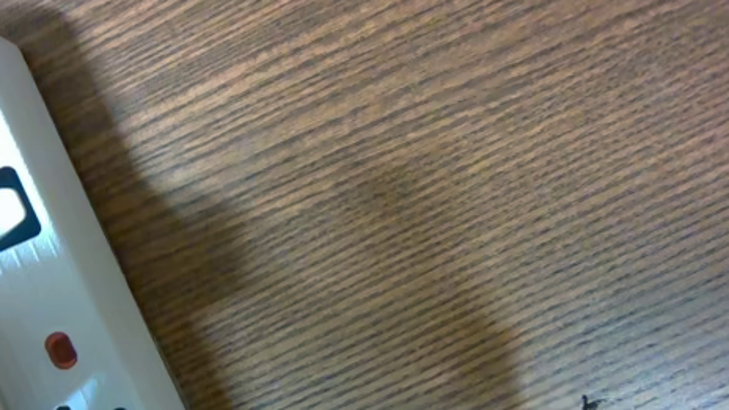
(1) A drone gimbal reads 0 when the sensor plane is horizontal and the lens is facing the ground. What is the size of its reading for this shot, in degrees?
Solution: 3 deg
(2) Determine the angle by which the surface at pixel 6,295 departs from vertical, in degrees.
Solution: 72 deg
